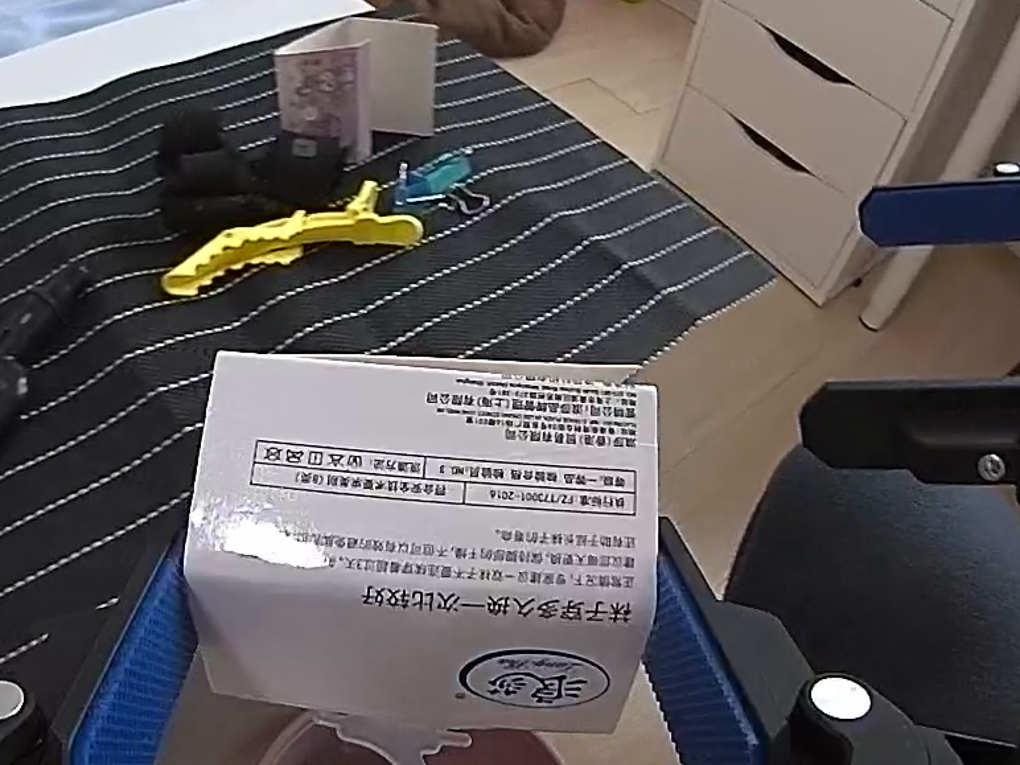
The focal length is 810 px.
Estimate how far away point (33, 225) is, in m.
0.325
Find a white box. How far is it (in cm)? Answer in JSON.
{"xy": [418, 543], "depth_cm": 10.4}
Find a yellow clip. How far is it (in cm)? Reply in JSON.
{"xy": [358, 222], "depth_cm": 33.0}
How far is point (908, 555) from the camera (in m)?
0.264
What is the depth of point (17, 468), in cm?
24.9
